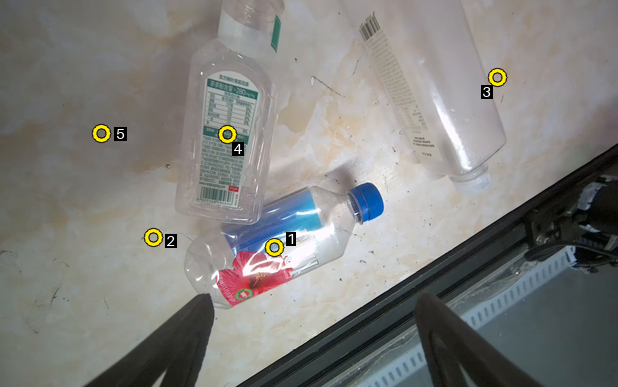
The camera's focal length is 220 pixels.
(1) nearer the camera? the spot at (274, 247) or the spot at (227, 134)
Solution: The spot at (227, 134)
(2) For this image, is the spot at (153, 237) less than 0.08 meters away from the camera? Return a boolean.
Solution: False
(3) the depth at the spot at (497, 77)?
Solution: ~0.230 meters
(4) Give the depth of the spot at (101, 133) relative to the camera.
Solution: ~0.169 meters
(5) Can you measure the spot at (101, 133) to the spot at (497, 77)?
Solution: ~0.376 meters
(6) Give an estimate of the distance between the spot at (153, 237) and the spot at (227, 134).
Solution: ~0.131 meters
